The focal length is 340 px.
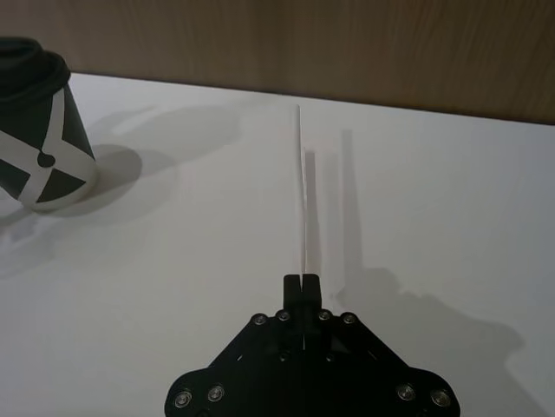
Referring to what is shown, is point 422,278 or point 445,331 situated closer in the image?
point 445,331

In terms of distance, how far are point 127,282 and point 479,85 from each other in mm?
344

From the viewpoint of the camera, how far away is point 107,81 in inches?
14.69

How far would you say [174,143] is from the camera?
11.50 inches

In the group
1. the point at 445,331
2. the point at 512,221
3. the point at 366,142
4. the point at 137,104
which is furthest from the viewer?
the point at 137,104

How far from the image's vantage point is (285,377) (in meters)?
0.107

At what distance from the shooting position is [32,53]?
0.201 meters

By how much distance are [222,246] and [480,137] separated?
0.242m

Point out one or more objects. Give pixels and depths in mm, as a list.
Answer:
- straw (302,191): 251 mm

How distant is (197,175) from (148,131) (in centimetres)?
7.8

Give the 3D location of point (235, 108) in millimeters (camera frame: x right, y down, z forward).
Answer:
(-42, -95, 325)

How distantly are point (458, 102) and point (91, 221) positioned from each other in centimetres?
34.4

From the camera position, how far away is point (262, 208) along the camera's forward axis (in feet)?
0.810

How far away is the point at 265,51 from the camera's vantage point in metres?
0.355

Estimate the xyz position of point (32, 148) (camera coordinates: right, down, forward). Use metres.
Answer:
(-0.163, -0.039, 0.223)

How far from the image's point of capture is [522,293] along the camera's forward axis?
20.1cm

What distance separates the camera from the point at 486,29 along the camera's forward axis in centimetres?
28.4
